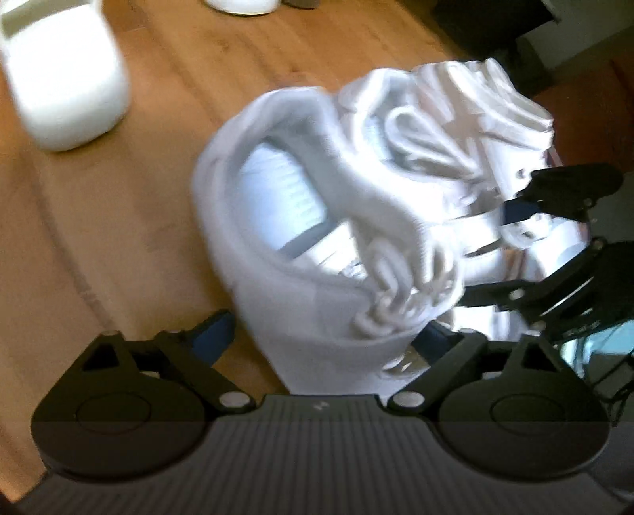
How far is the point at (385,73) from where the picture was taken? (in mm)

170

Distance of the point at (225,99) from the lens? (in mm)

203

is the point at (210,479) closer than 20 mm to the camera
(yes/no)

no

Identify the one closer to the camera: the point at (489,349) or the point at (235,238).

point at (489,349)

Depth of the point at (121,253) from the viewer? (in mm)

147

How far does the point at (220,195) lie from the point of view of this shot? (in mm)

127

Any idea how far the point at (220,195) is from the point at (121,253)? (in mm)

81

